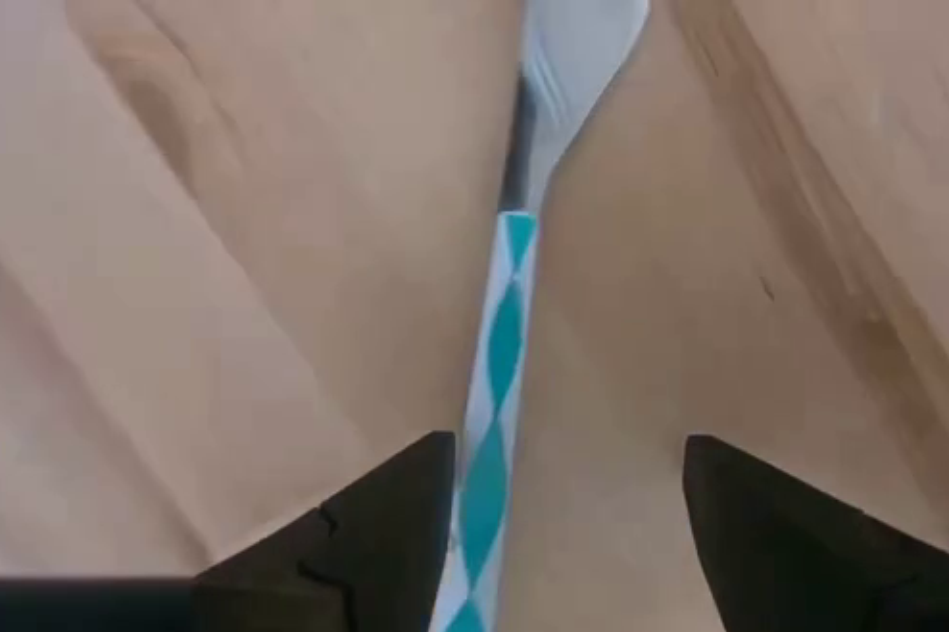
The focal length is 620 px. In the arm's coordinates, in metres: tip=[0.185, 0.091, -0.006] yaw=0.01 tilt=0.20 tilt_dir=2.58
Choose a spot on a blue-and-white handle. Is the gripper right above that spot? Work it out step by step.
Blue-and-white handle: pixel (486, 423)
Where the gripper would land: (587, 433)
Error right in the image ≈ -0.018 m
Error up in the image ≈ 0.002 m
Image right, in the arm's axes = (cos(yaw), sin(yaw)) = (cos(0.01), sin(0.01)) = (1.000, 0.010)
Image up, in the arm's axes = (-sin(yaw), cos(yaw)) = (-0.010, 1.000)
Move = error right · image right + error up · image up = -0.018 · (1.000, 0.010) + 0.002 · (-0.010, 1.000) = (-0.018, 0.002) m
Target = tip + move = (0.185, 0.091) + (-0.018, 0.002) = (0.167, 0.093) m
Length of the move = √((-0.018)² + 0.002²) = 0.018 m
Lined up (within 0.02 m)? 0.018 < 0.02, so yes
